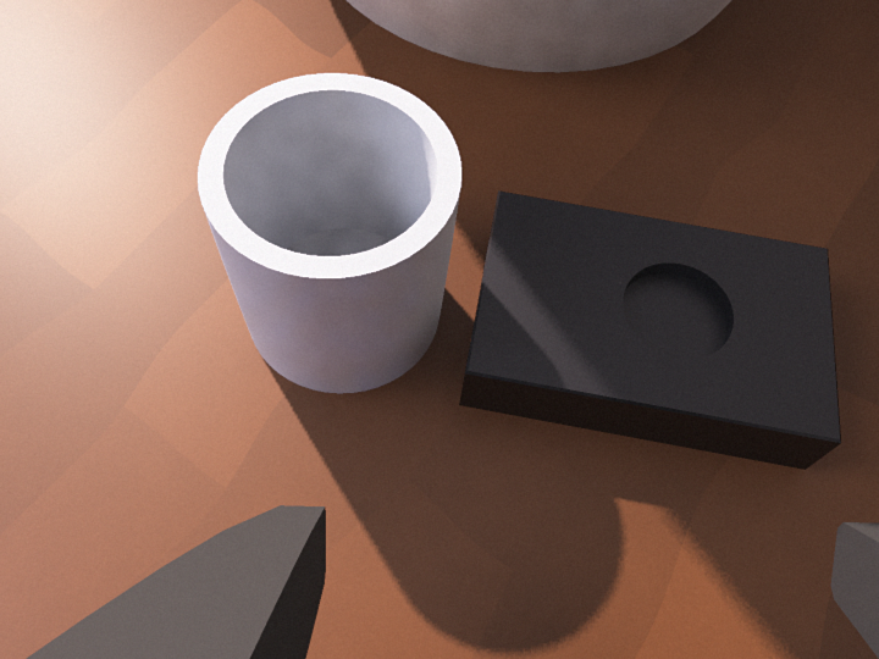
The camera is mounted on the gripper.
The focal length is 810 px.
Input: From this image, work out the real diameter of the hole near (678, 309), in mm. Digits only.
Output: 23
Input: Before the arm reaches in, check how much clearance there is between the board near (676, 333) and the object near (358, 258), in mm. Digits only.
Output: 7
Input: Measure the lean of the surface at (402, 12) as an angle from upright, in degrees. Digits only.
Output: 20
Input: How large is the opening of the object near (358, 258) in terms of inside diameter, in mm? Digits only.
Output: 37
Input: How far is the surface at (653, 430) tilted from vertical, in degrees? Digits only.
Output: 0
